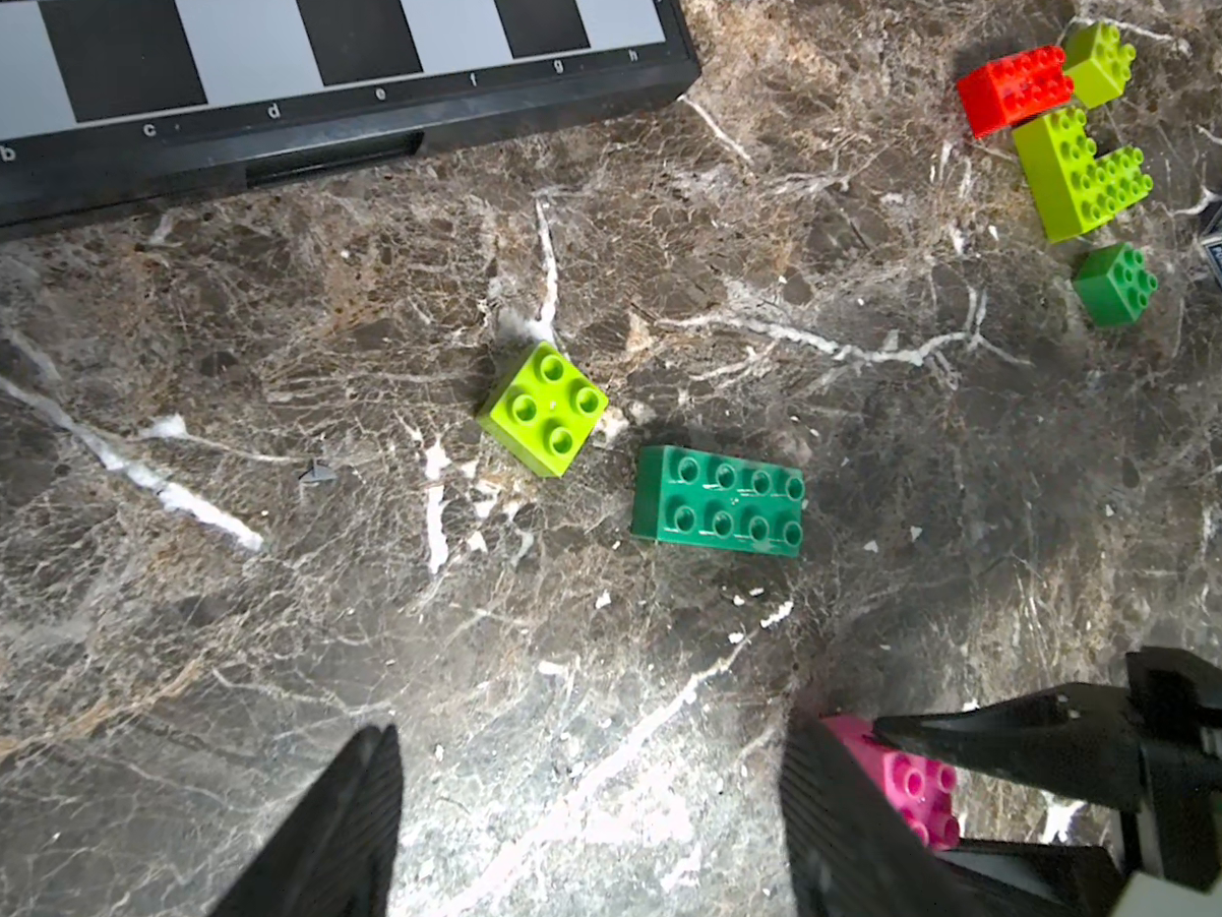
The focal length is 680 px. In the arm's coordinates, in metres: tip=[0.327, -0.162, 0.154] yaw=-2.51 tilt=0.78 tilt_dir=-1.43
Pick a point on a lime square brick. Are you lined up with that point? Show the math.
Lime square brick: pixel (541, 409)
Spot straight below the gripper: (397, 616)
Error right in the picture ≈ 0.040 m
Error up in the picture ≈ 0.063 m
Picture right, in the arm's axes = (cos(yaw), sin(yaw)) = (cos(-2.51), sin(-2.51)) = (-0.807, -0.590)
Picture up, in the arm's axes = (-sin(yaw), cos(yaw)) = (0.590, -0.807)
Move = error right × picture right + error up × picture up = 0.040 × (-0.807, -0.590) + 0.063 × (0.590, -0.807) = (0.005, -0.074) m
Goal = tip + move = (0.327, -0.162) + (0.005, -0.074) = (0.332, -0.236) m
Distance to move = √(0.005² + (-0.074)²) = 0.074 m
Lined up (within 0.02 m)? 0.074 ≥ 0.02, so no
